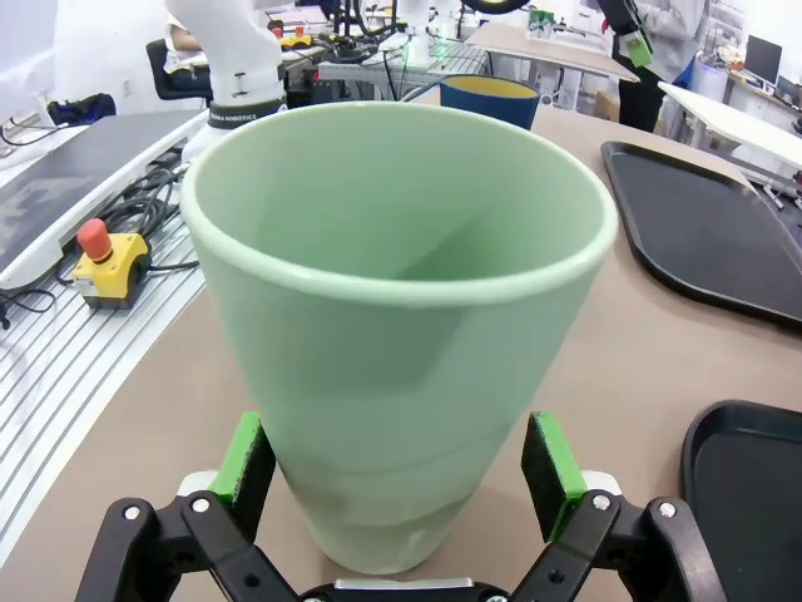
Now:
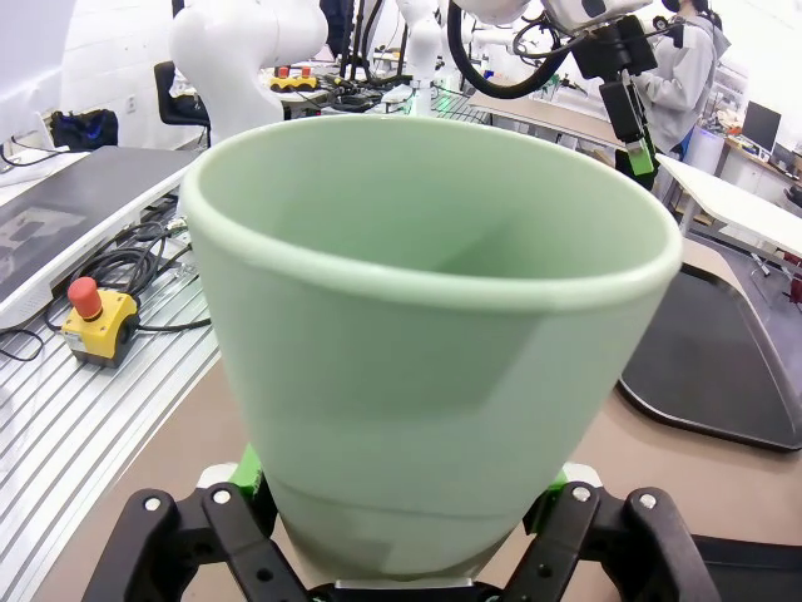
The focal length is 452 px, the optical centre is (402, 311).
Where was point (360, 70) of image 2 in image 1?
[354, 27]
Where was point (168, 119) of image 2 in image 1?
[165, 95]
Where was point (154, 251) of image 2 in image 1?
[161, 197]
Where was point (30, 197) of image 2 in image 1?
[33, 172]
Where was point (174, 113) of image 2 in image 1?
[171, 89]
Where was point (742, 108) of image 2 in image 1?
[742, 43]
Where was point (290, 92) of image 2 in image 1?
[285, 51]
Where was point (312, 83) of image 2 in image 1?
[307, 41]
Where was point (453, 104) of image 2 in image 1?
[450, 50]
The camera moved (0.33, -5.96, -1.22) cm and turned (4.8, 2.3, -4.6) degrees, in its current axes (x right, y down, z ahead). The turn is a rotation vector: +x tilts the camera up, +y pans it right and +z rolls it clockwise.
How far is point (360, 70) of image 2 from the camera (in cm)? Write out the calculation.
Match in image 1: (354, 27)
Lens distortion: too large to triangulate
Estimated depth ≈ 231.6 cm
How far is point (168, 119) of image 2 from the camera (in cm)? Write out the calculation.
Match in image 1: (165, 95)
Lens distortion: too large to triangulate
Estimated depth ≈ 206.7 cm
